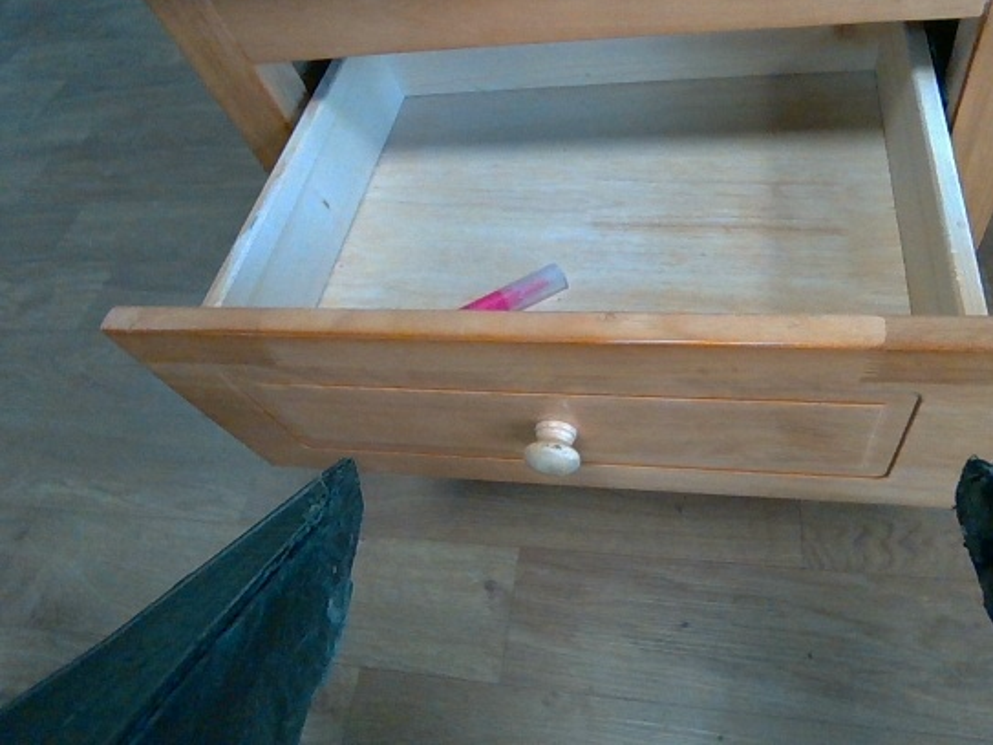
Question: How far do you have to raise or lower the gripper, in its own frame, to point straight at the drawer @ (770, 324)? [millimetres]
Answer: Shift 59 mm down.

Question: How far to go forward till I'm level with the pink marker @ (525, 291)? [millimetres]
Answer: 283 mm or so.

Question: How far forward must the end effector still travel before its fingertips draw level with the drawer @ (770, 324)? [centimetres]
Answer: 14.1 cm in the pointing direction.

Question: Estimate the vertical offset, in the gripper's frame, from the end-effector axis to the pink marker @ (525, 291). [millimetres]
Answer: Move the gripper 123 mm down.

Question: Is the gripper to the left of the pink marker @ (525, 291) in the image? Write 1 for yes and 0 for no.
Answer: 0

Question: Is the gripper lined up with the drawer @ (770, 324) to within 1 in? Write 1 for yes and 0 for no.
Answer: 0

